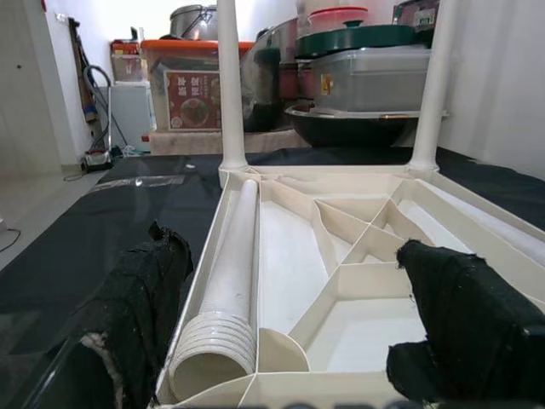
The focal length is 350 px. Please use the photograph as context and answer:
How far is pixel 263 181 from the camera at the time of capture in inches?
21.58

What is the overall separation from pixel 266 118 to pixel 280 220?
0.773 m

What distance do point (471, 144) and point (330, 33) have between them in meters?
0.416

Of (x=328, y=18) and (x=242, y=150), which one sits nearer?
(x=242, y=150)

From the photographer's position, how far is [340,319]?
0.928 feet

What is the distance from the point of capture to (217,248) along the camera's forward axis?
0.329 m

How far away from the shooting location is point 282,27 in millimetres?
1113

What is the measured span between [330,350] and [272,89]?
1.035 metres

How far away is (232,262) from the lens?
29.7 cm

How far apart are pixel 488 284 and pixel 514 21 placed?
32.84 inches

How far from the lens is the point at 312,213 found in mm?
455

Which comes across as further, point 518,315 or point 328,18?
point 328,18

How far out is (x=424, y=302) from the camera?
9.1 cm

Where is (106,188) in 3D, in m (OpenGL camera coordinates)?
(-0.282, 0.029, -0.581)

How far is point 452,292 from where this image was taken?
80 mm

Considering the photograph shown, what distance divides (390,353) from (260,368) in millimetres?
127

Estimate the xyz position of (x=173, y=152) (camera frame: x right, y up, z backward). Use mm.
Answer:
(-325, 171, -1109)

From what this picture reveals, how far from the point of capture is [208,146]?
1129 millimetres

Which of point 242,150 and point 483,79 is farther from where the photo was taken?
point 483,79

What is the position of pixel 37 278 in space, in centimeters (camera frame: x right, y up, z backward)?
(-22.7, -6.9, -33.4)

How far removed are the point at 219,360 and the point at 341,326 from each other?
11.6 cm

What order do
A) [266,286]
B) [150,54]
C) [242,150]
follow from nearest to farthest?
[266,286]
[242,150]
[150,54]

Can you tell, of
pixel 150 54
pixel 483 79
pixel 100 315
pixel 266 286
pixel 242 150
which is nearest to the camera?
pixel 100 315
